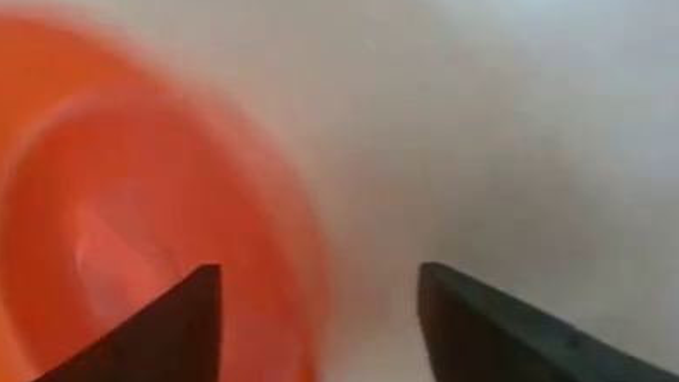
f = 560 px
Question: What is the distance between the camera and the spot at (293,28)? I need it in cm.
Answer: 11.5 cm

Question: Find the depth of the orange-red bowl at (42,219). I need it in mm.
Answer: 134 mm

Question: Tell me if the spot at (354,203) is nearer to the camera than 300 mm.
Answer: Yes

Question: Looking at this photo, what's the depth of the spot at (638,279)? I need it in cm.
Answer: 10.8 cm

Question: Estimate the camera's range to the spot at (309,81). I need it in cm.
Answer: 11.6 cm

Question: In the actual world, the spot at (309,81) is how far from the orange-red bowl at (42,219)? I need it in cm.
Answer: 7.8 cm

